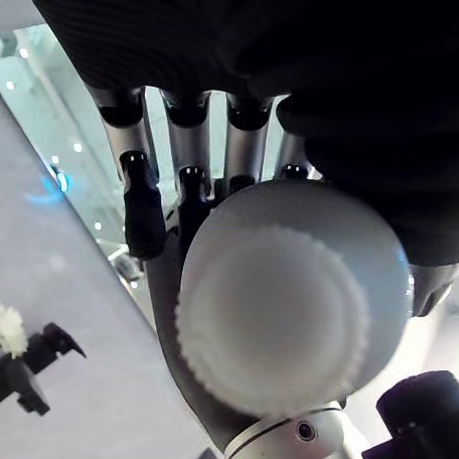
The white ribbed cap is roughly 0.058 metres across.
